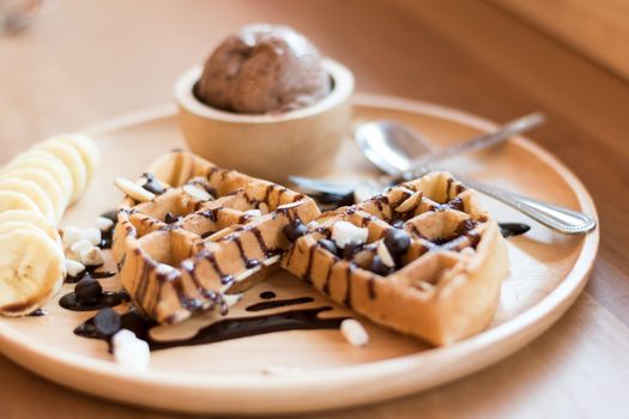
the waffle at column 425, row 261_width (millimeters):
90
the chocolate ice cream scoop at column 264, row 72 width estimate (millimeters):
61
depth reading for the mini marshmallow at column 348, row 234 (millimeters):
513
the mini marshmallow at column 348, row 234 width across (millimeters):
11
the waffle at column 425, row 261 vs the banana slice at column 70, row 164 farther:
banana slice
